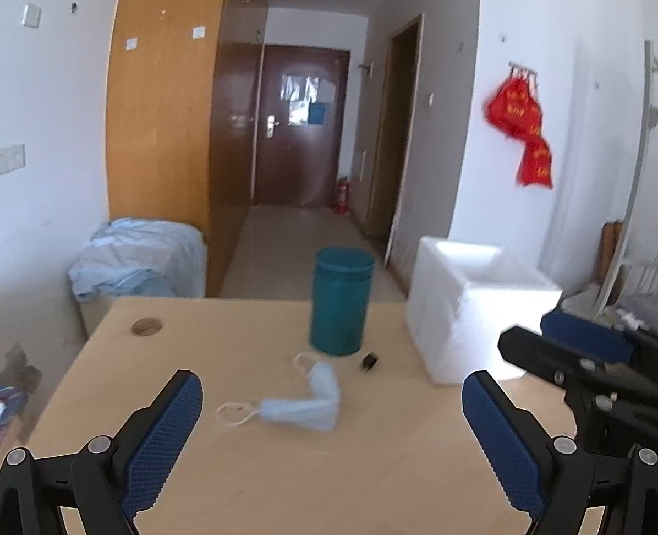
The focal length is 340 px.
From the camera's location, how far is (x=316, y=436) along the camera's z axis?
13.87 inches

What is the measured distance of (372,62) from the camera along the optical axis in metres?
3.073

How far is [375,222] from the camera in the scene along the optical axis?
3.137m

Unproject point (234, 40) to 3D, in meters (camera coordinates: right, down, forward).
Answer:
(-0.568, -1.373, 1.654)

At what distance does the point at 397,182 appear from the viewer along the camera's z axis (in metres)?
2.922

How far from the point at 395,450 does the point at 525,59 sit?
1.923 meters

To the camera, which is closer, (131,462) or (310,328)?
(131,462)

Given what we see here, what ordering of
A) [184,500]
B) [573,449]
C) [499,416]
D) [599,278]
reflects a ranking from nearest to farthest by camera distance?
1. [573,449]
2. [499,416]
3. [184,500]
4. [599,278]

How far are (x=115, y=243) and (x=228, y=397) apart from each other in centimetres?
133.0

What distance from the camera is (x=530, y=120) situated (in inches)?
53.77

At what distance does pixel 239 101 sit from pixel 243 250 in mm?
1205

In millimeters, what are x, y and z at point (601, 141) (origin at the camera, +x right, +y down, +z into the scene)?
(1781, -844, 1571)

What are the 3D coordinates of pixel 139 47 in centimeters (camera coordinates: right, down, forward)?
(-91.9, -108.0, 119.7)

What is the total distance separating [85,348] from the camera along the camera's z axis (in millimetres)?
424

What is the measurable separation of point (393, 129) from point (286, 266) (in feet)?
4.939

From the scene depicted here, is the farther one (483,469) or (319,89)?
(319,89)

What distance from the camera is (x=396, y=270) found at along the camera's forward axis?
8.150 feet

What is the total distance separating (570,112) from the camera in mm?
1476

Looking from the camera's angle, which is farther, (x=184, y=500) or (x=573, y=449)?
(x=184, y=500)

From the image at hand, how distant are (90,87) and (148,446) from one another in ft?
5.609

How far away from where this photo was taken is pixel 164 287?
121.5 cm

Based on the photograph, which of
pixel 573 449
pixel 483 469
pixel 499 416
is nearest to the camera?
pixel 573 449

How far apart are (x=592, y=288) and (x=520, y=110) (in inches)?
53.71
